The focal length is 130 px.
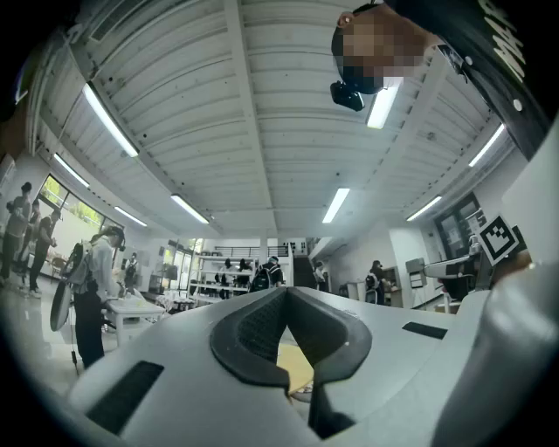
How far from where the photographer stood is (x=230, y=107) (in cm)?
118.0

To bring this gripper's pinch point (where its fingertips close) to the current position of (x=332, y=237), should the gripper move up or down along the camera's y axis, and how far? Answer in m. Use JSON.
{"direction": "down", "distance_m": 0.469}

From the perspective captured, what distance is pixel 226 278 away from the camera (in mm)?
3374

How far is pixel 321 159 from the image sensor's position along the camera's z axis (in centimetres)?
190.4

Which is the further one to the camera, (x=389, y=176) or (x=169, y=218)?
(x=169, y=218)

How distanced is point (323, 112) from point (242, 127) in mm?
1011

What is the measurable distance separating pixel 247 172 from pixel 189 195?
61.35 inches

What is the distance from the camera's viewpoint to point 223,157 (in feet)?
5.959

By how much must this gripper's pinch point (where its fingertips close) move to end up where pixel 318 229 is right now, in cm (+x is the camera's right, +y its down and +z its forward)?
(117.6, 16.1, 423.4)

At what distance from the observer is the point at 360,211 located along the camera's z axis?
11.034ft

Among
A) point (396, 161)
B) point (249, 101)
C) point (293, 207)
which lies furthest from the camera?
point (293, 207)

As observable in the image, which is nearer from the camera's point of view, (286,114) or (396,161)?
(286,114)

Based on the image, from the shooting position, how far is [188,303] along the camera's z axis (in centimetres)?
233.8

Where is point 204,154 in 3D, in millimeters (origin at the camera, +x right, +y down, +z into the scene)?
(-1199, -1043, 1724)

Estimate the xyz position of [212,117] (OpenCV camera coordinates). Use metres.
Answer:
(-0.860, -1.293, 1.248)

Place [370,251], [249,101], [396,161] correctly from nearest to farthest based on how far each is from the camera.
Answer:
[249,101] → [396,161] → [370,251]

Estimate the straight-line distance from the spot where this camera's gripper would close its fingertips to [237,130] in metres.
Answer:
1.930

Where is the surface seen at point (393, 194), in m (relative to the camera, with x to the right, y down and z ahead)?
(2.687, -0.698, 2.634)

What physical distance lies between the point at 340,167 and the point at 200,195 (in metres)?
2.832

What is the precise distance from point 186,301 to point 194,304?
9.09 inches

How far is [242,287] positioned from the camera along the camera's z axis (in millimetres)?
3306

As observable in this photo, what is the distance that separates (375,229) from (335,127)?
363.2 centimetres

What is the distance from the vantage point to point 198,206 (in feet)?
9.702

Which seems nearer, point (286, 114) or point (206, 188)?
point (286, 114)

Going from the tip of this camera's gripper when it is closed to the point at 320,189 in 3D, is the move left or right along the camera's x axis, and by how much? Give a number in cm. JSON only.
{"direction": "right", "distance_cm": 73.2}

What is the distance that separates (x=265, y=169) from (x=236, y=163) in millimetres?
502

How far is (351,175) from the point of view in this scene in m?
2.194
